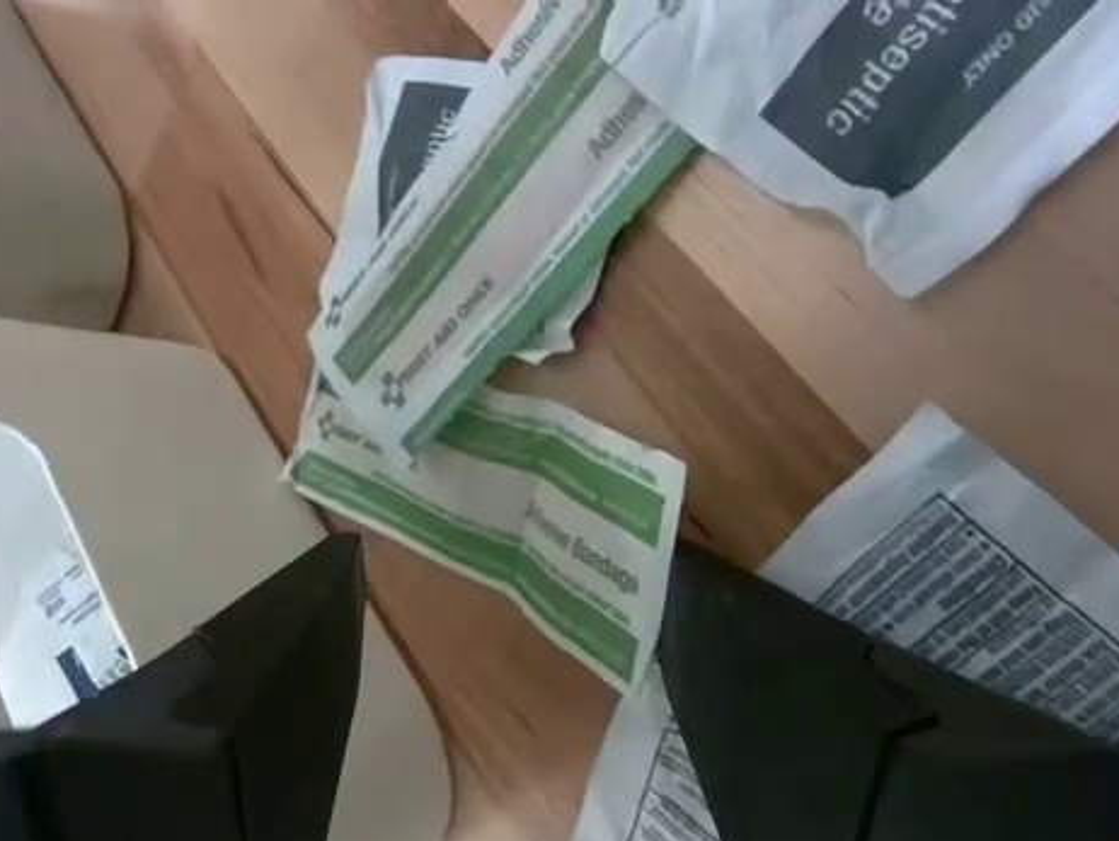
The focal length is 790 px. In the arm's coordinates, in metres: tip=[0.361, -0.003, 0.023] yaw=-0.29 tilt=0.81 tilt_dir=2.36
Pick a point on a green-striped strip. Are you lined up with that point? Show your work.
Green-striped strip: at (492, 439)
Going straight down, the gripper lands at: (569, 570)
Gap right in the picture ≈ -0.013 m
Gap up in the picture ≈ 0.019 m
Picture right, in the arm's axes = (cos(yaw), sin(yaw)) = (cos(-0.29), sin(-0.29)) = (0.958, -0.286)
Picture up, in the arm's axes = (-sin(yaw), cos(yaw)) = (0.286, 0.958)
Move = gap right * picture right + gap up * picture up = -0.013 * (0.958, -0.286) + 0.019 * (0.286, 0.958) = (-0.007, 0.022) m
Target = tip + move = (0.361, -0.003) + (-0.007, 0.022) = (0.354, 0.019) m
Length of the move = sqrt((-0.007)^2 + 0.022^2) = 0.023 m
Lined up (within 0.02 m)? 0.023 >= 0.02, so no
